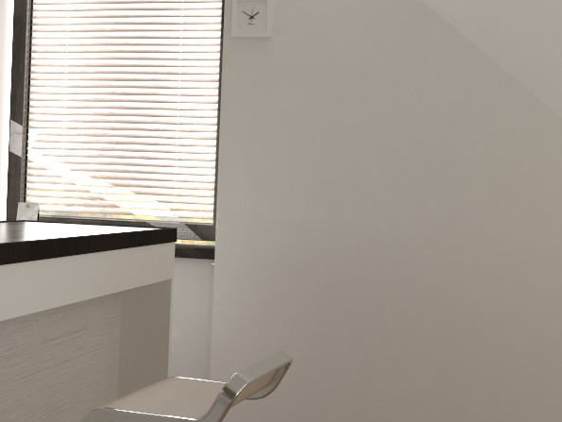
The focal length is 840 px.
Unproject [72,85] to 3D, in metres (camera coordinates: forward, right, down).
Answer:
(4.25, -1.06, -0.64)

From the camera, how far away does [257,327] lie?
371 cm

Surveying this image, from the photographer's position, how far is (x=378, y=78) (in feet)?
11.7

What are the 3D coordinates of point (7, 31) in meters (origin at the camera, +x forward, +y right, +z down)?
(4.29, -1.40, -0.92)

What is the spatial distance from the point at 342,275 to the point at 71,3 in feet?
6.49

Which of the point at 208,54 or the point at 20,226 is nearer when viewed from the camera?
the point at 20,226

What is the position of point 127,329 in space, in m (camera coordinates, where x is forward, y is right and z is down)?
(3.28, -0.60, 0.46)

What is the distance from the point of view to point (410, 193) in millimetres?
3541

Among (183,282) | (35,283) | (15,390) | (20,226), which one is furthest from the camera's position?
(183,282)

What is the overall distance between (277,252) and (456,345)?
0.86 metres

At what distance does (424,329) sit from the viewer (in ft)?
11.6

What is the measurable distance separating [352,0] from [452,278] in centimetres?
126

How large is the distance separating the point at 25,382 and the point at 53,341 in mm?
194

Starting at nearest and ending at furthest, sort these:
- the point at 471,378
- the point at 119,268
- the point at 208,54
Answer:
the point at 119,268
the point at 471,378
the point at 208,54

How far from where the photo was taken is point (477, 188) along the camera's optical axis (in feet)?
11.4

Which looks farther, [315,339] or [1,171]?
[1,171]

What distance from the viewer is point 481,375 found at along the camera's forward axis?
3480 mm

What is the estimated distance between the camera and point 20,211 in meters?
4.12

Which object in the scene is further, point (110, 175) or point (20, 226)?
point (110, 175)

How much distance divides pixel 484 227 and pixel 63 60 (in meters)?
10.6

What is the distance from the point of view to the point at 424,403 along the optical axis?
11.6 ft

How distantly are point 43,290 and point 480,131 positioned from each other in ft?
6.41

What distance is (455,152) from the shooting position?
11.5ft
